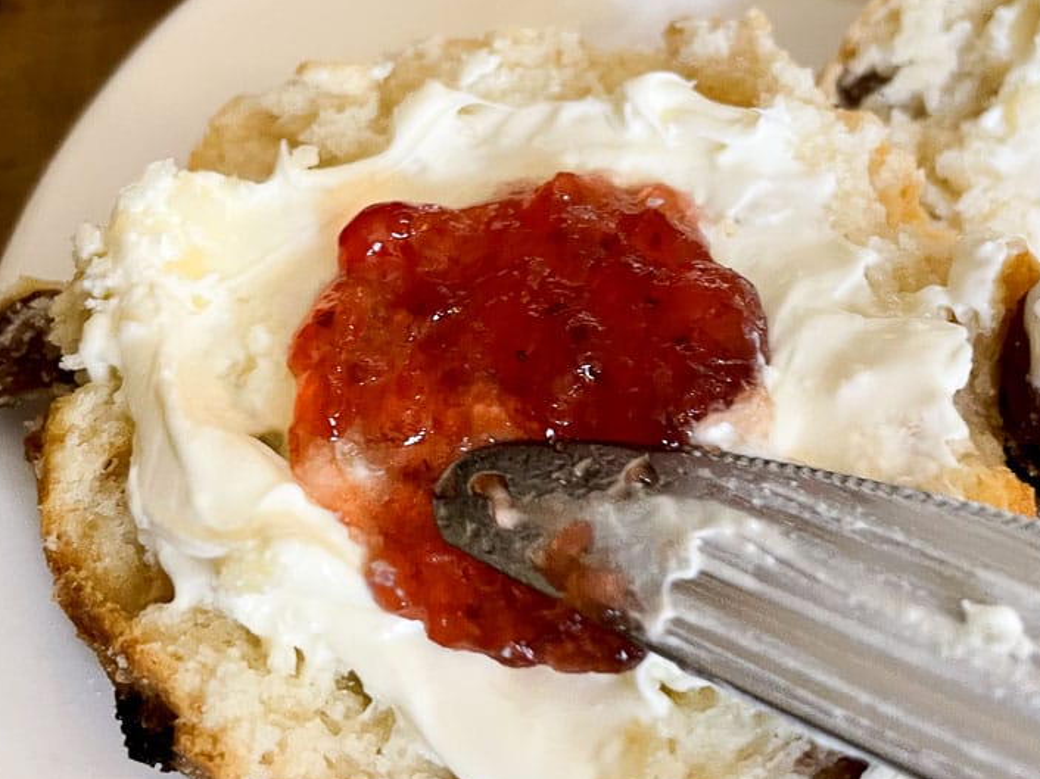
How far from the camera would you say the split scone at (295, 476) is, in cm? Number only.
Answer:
15.8
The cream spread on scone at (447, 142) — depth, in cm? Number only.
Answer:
17.7
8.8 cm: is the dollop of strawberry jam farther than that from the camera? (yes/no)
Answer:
yes
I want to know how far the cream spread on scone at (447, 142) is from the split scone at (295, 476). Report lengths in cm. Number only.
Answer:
3.6
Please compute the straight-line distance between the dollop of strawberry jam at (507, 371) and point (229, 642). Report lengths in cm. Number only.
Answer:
3.2
